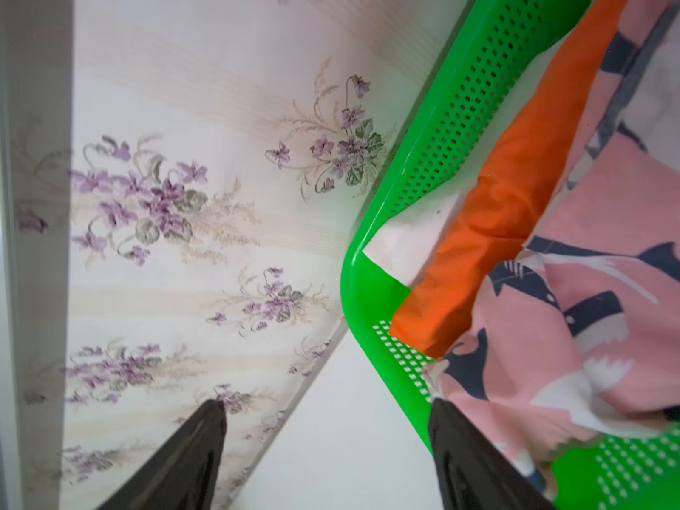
The depth of the point at <496, 79> is 257 mm.
The estimated distance from the point at <225, 44> to the point at <556, 395> is 289 mm.
Comparing how far the point at <225, 44> and the point at <556, 395> are from the camera, the nearer is the point at <556, 395>.
The depth of the point at <228, 358> minus the depth of the point at <406, 210> comes out to 119 mm.
The range from the camera to the point at <119, 335> is 301 mm.
The 3D distance between the point at <167, 32> and the point at <406, 210> comes to 231 mm.
The point at <167, 32> lies at roughly 181 mm from the camera.
